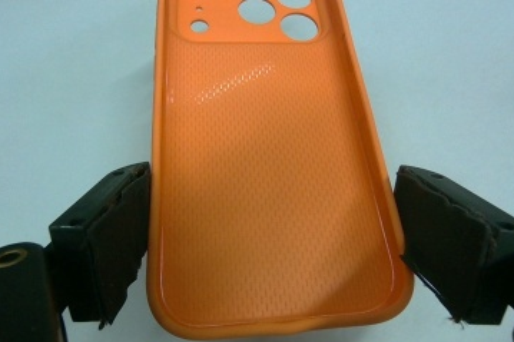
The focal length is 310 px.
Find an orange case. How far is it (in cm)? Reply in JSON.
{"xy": [275, 239], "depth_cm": 8.9}
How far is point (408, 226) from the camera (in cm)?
8.6
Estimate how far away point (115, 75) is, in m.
0.198
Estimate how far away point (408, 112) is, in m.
0.172
